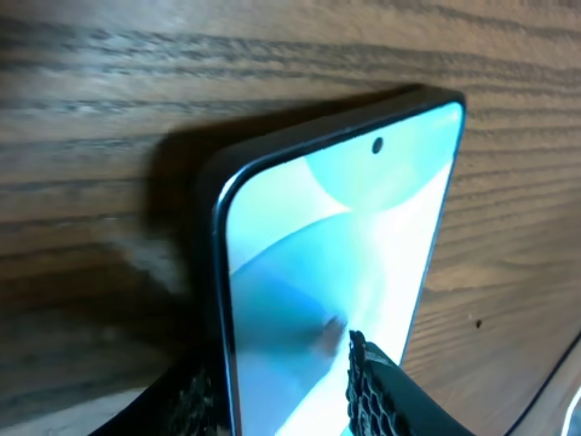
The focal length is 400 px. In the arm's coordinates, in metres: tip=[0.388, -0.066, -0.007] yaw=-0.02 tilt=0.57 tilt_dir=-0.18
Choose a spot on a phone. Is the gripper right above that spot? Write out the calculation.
Phone: at (323, 194)
Where the gripper would land: (281, 357)
Offset right in the image ≈ 0.007 m
Offset up in the image ≈ 0.043 m
Image right, in the arm's axes = (cos(yaw), sin(yaw)) = (cos(-0.02), sin(-0.02)) = (1.000, -0.020)
Image up, in the arm's axes = (-sin(yaw), cos(yaw)) = (0.020, 1.000)
Move = offset right × image right + offset up × image up = 0.007 × (1.000, -0.020) + 0.043 × (0.020, 1.000) = (0.008, 0.043) m
New position = tip + move = (0.388, -0.066) + (0.008, 0.043) = (0.396, -0.023) m
Length of the move = √(0.008² + 0.043²) = 0.044 m
Lined up (within 0.02 m)? 0.044 ≥ 0.02, so no
